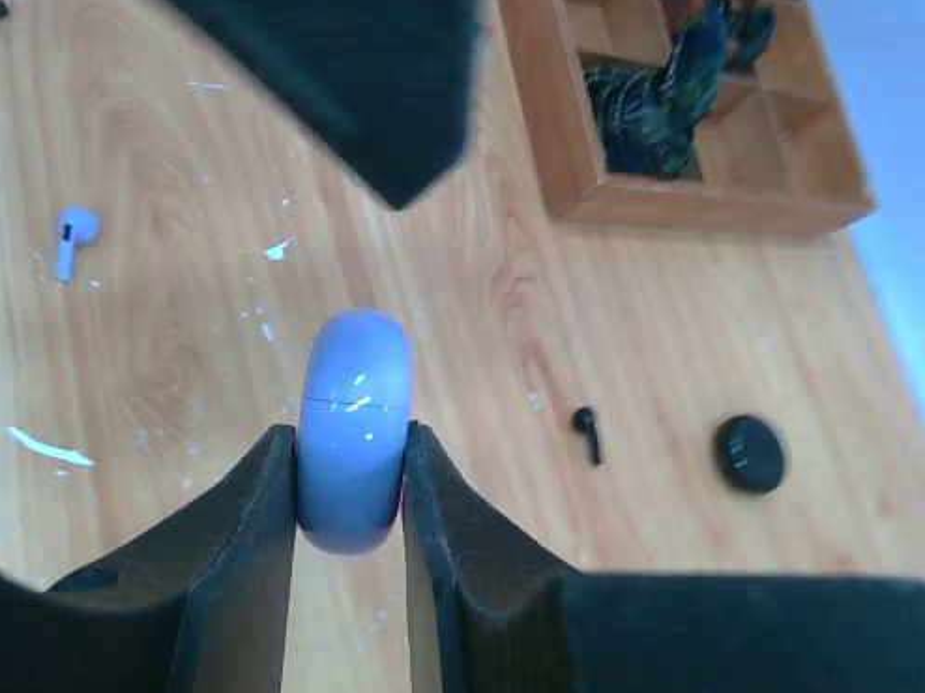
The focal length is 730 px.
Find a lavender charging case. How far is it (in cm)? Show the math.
Location: (354, 373)
Edges: (336, 553), (371, 309)
Size in the image = √((371 − 336)² + (553 − 309)²) = 246 px
Physical size ≈ 4.7 cm
Depth = focal length × physical size ÷ size in the image = 730 × 4.7 ÷ 246 = 13.9 cm
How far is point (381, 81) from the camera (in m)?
0.079
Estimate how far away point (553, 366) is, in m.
0.411
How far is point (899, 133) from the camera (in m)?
0.563
